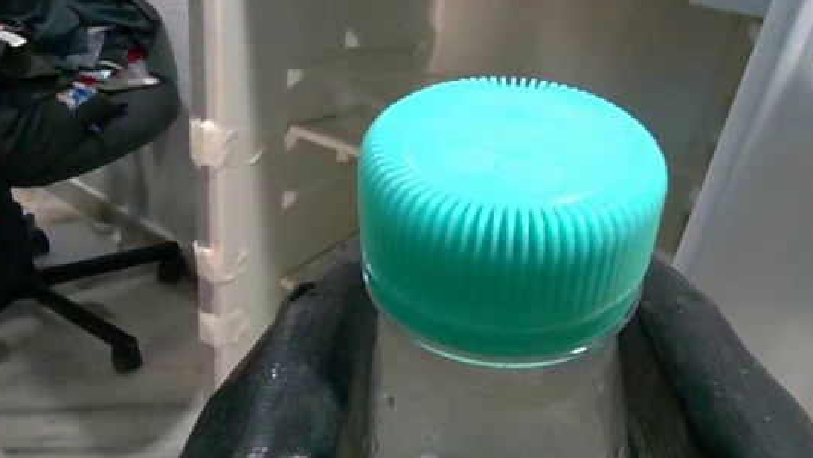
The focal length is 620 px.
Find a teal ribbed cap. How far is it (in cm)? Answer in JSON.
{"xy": [514, 193], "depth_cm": 6.0}
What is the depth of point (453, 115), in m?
0.073
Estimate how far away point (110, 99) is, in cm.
100.8
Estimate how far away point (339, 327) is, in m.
0.067
